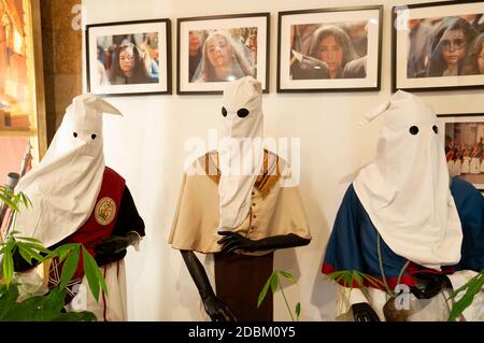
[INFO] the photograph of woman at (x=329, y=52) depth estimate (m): 2.34
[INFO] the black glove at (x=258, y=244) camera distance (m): 2.41
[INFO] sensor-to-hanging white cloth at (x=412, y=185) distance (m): 2.29
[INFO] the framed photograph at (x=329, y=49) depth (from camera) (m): 2.34
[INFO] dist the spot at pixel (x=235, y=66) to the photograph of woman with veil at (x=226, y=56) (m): 0.06
